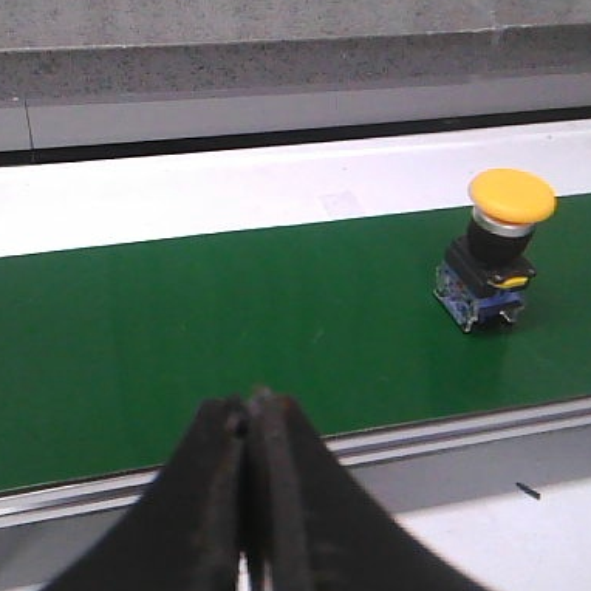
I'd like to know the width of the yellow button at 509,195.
about 3.6cm
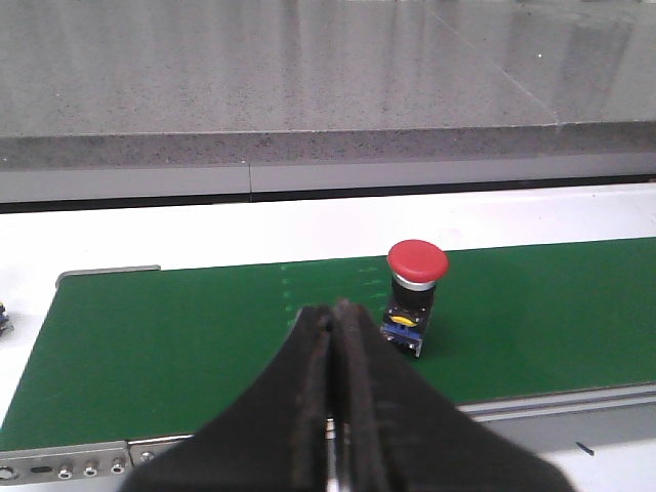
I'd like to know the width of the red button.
about 3.7cm
